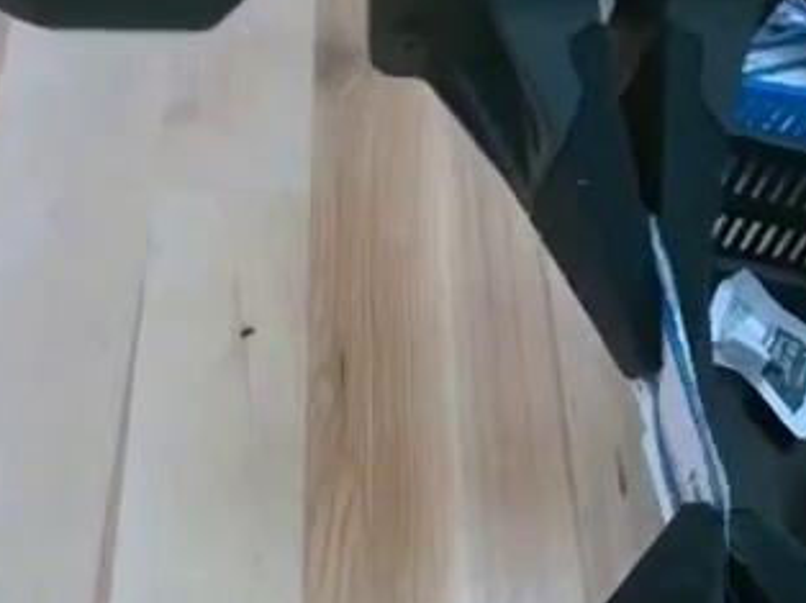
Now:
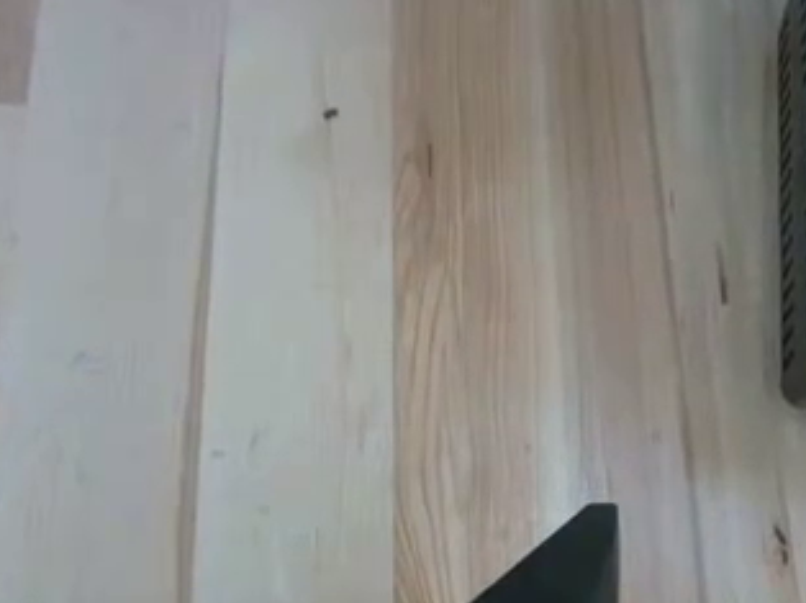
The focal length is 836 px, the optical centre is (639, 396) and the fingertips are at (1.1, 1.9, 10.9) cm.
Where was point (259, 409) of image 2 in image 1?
out of view
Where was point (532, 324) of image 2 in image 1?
[440, 525]
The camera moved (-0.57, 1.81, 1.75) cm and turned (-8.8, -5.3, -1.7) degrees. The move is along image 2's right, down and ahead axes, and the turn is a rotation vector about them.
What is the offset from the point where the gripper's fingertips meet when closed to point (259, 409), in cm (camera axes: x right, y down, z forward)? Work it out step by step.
Same point in image 1: out of view, so can't triangulate
Estimated depth ≈ 19.9 cm
Right of the camera = (x - centre x) · depth / focal length = (259 - 639) · 19.9 / 836 = -9.0 cm
Down from the camera = (y - centre y) · depth / focal length = (409 - 396) · 19.9 / 836 = 0.3 cm
Offset = (right, down, depth) - fingertips = (-9.0, 0.3, 19.9) - (1.1, 1.9, 10.9) = (-10.1, -1.6, 9.0) cm
Would closing now pinch that exact spot? no
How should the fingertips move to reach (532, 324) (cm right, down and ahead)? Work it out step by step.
Same point in image 1: (440, 525)
Lens distortion: small
Without the rotation = (440, 525) rotated by (8.8, 5.3, 1.7) degrees = (520, 390)
Shift in y = 390 - 324 = 66 px
Pixels from centre = 390 - 396 = -6 px
Depth = (focal length · move down - pixels from centre · move ahead) / shift = (836 · 1.81 - (-6) · 1.75) / 66 = (1513.16 - (-10.5)) / 66 = 1523.66 / 66 = 23.1 cm
Right of the camera = (x - centre x) · depth / focal length = (532 - 639) · 23.1 / 836 = -3.0 cm
Down from the camera = (y - centre y) · depth / focal length = (324 - 396) · 23.1 / 836 = -2.0 cm
Offset = (right, down, depth) - fingertips = (-3.0, -2.0, 23.1) - (1.1, 1.9, 10.9) = (-4.1, -3.9, 12.2) cm
Would closing now pinch that exact spot? no
